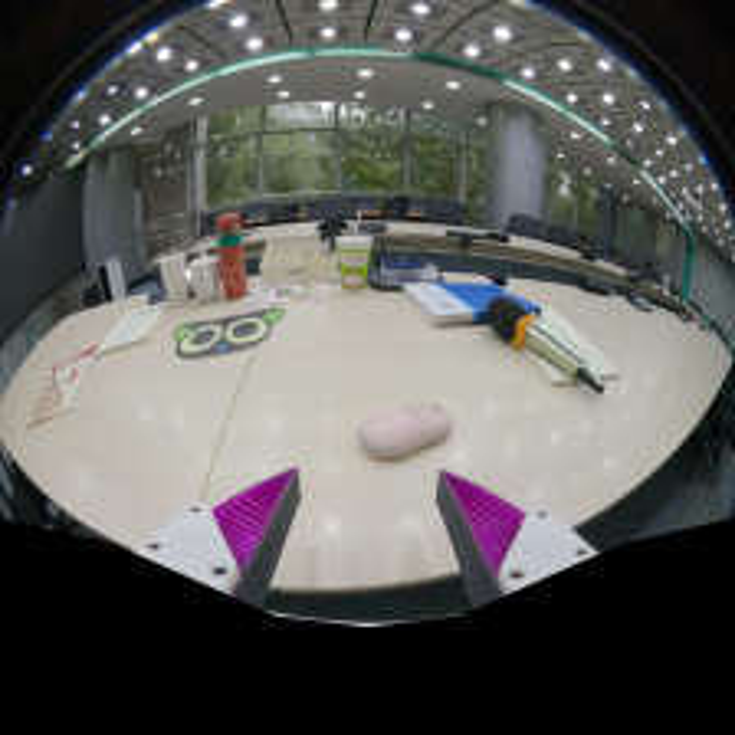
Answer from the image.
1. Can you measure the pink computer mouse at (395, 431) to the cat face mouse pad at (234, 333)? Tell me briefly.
About 38.2 cm apart.
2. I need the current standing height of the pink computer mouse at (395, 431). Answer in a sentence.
It's 2.9 cm tall.
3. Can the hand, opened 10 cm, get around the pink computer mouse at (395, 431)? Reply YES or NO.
YES
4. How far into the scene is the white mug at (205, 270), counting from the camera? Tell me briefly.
Approximately 60.4 cm.
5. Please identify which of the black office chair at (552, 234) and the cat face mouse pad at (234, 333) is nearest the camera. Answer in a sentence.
It's the cat face mouse pad.
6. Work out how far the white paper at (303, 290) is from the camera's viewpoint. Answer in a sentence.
I'd say 70.1 cm.
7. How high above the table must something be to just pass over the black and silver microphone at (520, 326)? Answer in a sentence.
Its top is 6.5 cm up.
